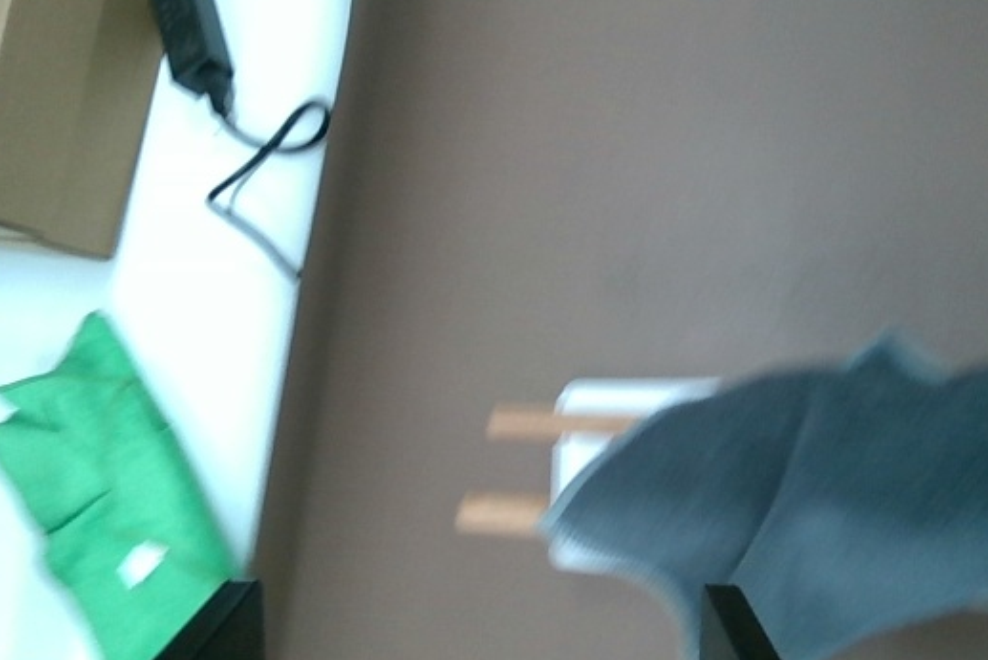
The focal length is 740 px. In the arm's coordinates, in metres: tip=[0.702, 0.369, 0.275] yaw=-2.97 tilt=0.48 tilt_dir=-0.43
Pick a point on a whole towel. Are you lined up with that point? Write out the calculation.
Whole towel: at (876, 494)
Spot straight below the gripper: (647, 528)
Gap right in the picture ≈ 0.084 m
Gap up in the picture ≈ 0.014 m
Picture right, in the arm's axes = (cos(yaw), sin(yaw)) = (cos(-2.97), sin(-2.97)) = (-0.985, -0.171)
Picture up, in the arm's axes = (-sin(yaw), cos(yaw)) = (0.171, -0.985)
Move = gap right × picture right + gap up × picture up = 0.084 × (-0.985, -0.171) + 0.014 × (0.171, -0.985) = (-0.080, -0.028) m
Goal = tip + move = (0.702, 0.369) + (-0.080, -0.028) = (0.622, 0.341) m
Distance to move = √((-0.080)² + (-0.028)²) = 0.085 m
Lined up (within 0.02 m)? 0.085 ≥ 0.02, so no
